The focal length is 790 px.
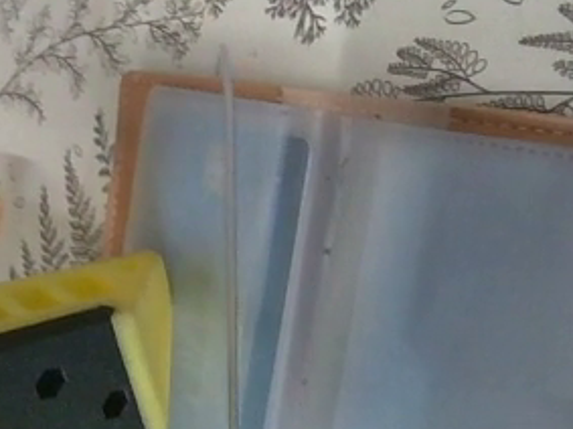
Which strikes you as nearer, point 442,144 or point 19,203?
point 442,144

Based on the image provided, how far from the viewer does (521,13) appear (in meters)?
0.136

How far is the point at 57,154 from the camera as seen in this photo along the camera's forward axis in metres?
0.242

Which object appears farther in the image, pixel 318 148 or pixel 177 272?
pixel 177 272

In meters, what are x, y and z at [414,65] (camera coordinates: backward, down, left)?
(-0.151, -0.028, -0.024)

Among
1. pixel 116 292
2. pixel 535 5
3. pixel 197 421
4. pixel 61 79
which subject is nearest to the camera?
pixel 535 5

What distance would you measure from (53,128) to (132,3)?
0.052 m

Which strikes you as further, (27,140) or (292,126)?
(27,140)

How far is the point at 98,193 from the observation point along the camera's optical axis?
0.738 ft

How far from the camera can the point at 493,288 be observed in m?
0.138

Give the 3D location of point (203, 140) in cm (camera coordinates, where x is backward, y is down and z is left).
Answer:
(-18.1, -1.7, 1.9)

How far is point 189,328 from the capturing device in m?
0.183

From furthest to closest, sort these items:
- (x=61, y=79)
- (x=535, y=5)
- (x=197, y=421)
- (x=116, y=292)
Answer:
(x=61, y=79)
(x=197, y=421)
(x=116, y=292)
(x=535, y=5)

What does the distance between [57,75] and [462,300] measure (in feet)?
0.511

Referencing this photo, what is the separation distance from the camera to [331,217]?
0.157 m

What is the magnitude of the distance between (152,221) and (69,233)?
52 millimetres

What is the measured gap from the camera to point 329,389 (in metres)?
0.155

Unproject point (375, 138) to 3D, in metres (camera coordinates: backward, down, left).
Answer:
(-0.151, -0.014, -0.017)

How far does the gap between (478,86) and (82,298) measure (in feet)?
0.274

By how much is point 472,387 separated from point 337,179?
46 mm

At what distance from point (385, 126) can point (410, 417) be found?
0.054 metres

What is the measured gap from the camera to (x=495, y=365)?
0.449 feet

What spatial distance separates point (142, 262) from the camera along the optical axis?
6.89 inches
